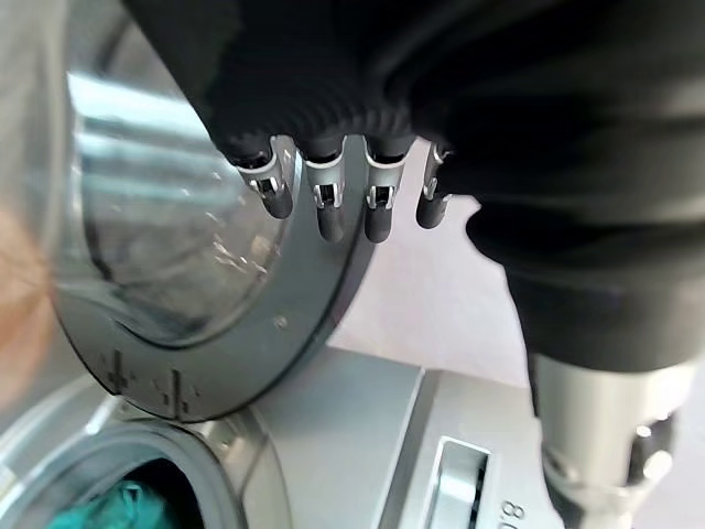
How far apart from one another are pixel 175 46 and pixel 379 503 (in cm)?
27.8

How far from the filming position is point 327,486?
264 mm

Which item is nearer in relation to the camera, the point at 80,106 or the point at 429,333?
the point at 80,106

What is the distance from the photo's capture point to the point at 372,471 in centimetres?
26.1

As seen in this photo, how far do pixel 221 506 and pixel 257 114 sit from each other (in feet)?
1.023

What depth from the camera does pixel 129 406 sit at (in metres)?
0.366

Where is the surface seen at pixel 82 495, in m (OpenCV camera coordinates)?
(-0.291, 0.220, 0.360)

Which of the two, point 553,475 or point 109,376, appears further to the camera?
point 109,376

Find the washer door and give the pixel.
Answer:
[164,255]

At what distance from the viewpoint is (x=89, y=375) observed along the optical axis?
1.265 ft

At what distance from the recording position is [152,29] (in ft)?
0.198

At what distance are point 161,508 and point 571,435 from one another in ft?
1.548

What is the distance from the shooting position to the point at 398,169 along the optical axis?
0.129 meters

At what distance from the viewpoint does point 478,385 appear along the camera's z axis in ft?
0.910

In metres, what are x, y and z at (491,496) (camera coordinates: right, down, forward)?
(0.091, 0.144, 0.237)

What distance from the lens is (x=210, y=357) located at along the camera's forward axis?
0.292 meters

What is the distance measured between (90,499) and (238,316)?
0.283m

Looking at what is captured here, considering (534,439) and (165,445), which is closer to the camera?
(534,439)
